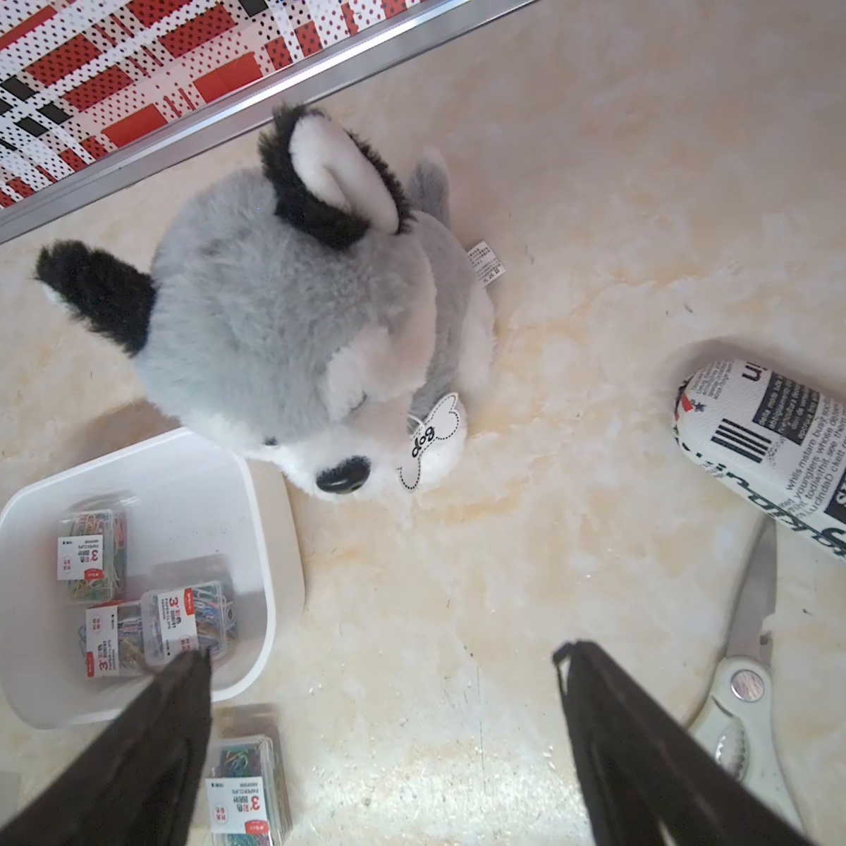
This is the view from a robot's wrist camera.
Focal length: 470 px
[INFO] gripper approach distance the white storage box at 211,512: 24.9 cm
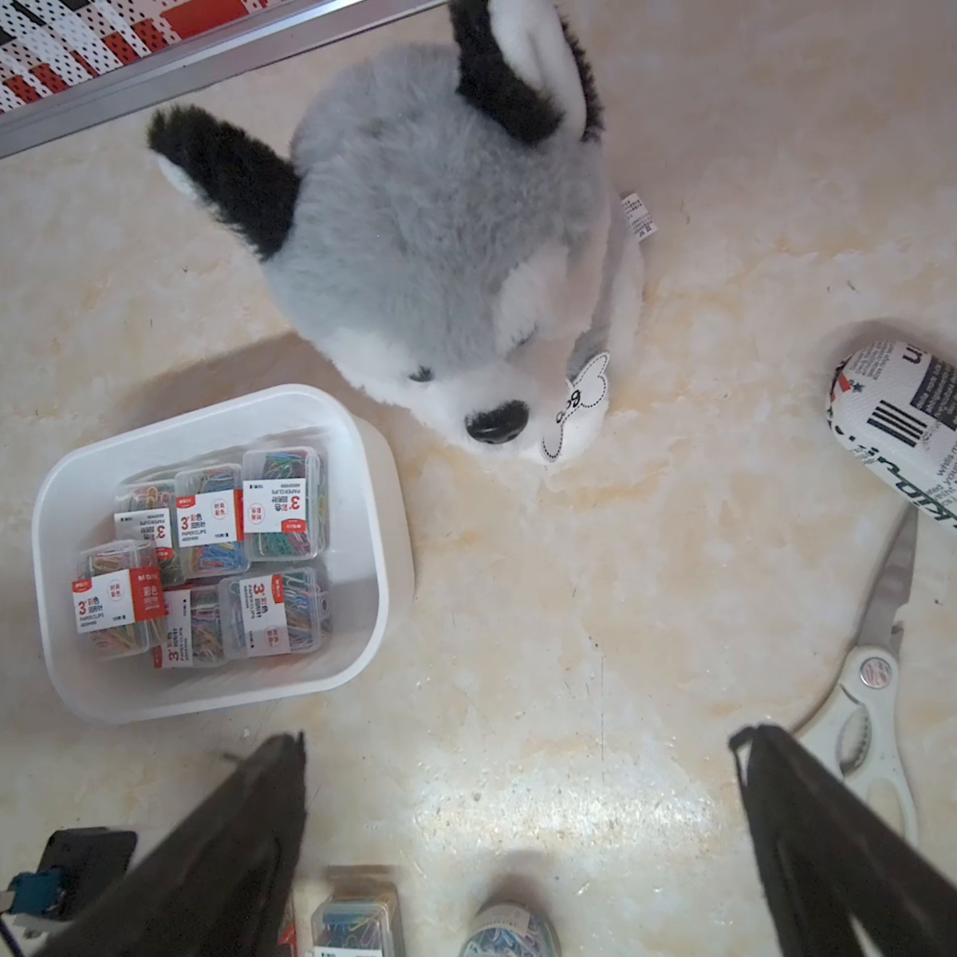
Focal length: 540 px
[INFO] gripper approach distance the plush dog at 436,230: 8.6 cm
